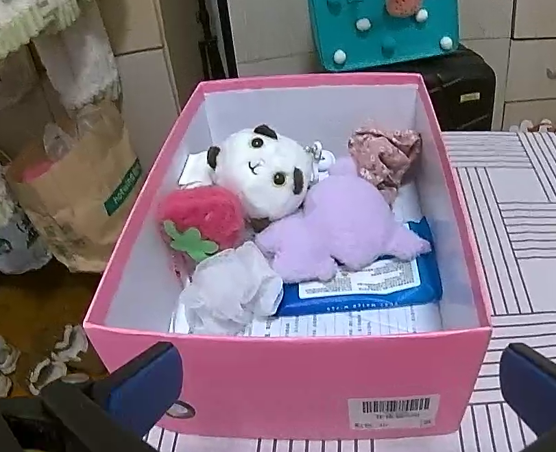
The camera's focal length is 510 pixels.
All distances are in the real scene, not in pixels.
The Euclidean distance from pixel (18, 76) to pixel (471, 418) measures 1.310 metres.
Of pixel (18, 76) and pixel (471, 418), the lower depth value goes to pixel (471, 418).
Relative to the camera, pixel (274, 354) sits at a depth of 0.234 metres.
